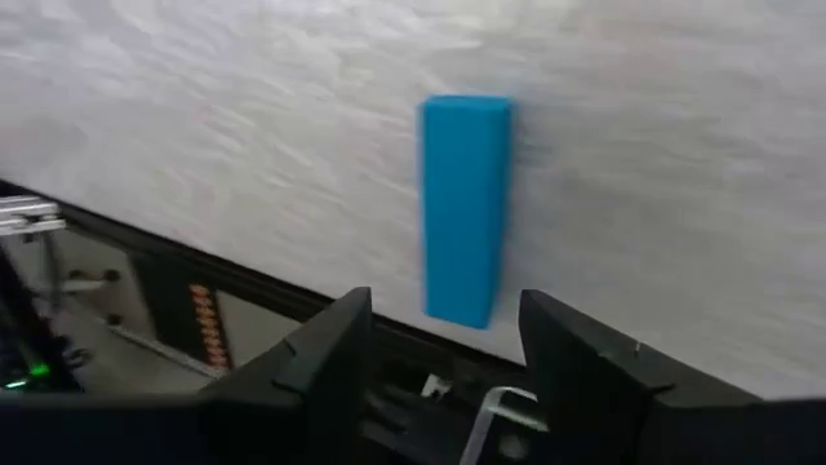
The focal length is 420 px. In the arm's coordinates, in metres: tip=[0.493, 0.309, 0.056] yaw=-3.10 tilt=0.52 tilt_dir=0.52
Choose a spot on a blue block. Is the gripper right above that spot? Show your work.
Blue block: at (466, 206)
Going straight down, the gripper lands at: (490, 242)
Offset right in the picture ≈ -0.009 m
Offset up in the picture ≈ 0.011 m
Picture right, in the arm's axes = (cos(yaw), sin(yaw)) = (cos(-3.10), sin(-3.10)) = (-0.999, -0.042)
Picture up, in the arm's axes = (-sin(yaw), cos(yaw)) = (0.042, -0.999)
Move = offset right × picture right + offset up × picture up = -0.009 × (-0.999, -0.042) + 0.011 × (0.042, -0.999) = (0.009, -0.011) m
New position = tip + move = (0.493, 0.309) + (0.009, -0.011) = (0.502, 0.298) m
Distance to move = √(0.009² + (-0.011)²) = 0.014 m
Lined up (within 0.02 m)? 0.014 < 0.02, so yes
